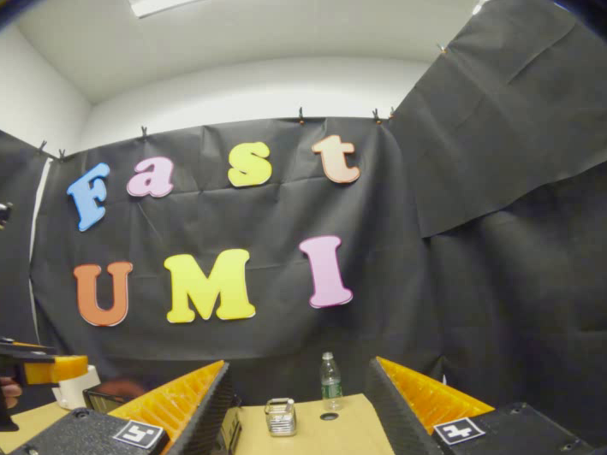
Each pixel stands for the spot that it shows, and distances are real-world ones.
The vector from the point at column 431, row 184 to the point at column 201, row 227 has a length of 976mm.
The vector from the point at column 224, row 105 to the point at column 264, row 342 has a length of 1836mm.
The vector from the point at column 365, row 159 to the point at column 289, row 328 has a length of 951mm.
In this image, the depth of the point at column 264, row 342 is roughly 924mm.
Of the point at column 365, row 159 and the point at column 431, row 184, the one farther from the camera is the point at column 365, row 159.
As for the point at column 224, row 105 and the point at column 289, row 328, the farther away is the point at column 224, row 105.
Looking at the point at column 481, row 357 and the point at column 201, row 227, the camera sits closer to the point at column 481, row 357.
